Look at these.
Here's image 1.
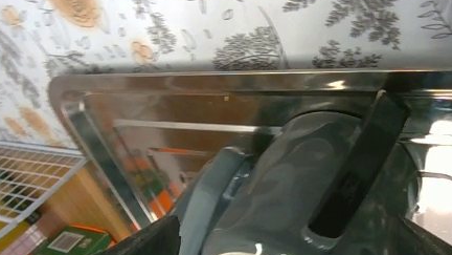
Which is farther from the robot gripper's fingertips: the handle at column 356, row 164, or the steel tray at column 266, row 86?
the steel tray
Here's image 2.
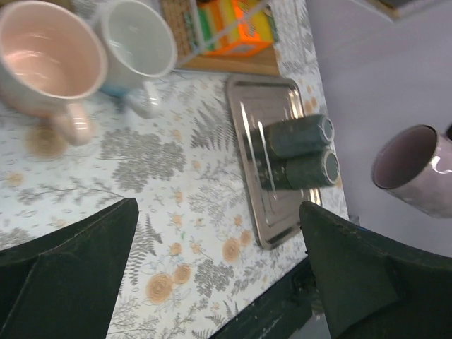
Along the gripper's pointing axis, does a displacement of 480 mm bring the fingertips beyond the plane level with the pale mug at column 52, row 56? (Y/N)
Y
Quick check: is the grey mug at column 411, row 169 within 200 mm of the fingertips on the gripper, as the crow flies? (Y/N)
N
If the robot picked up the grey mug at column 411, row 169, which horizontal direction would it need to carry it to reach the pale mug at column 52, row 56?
left
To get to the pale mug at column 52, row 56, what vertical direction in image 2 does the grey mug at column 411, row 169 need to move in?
up
